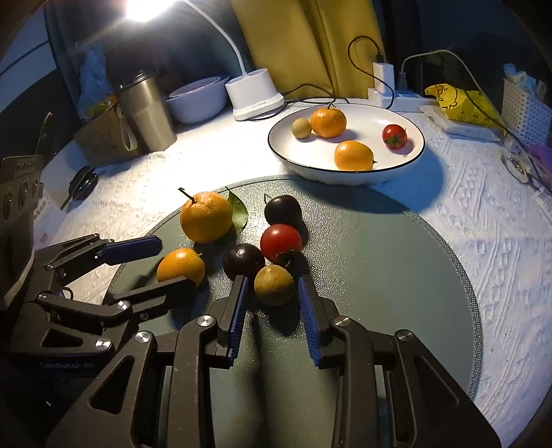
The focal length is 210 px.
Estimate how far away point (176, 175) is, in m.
0.277
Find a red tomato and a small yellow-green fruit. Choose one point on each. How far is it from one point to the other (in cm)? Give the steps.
Red tomato: at (281, 243), depth ≈ 13.2 cm
Small yellow-green fruit: at (274, 285), depth ≈ 11.7 cm
Gap across the image ≈ 2.3 cm
Depth gap = 13.2 - 11.7 = 1.5 cm
Straight-line distance = √(gap across the image² + depth gap²) = √(2.3² + 1.5²) = 2.7 cm
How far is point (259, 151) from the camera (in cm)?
26.9
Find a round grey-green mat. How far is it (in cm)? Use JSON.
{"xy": [380, 276], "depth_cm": 12.5}
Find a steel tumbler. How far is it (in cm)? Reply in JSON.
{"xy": [145, 114], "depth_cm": 29.2}
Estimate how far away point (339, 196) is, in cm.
18.0
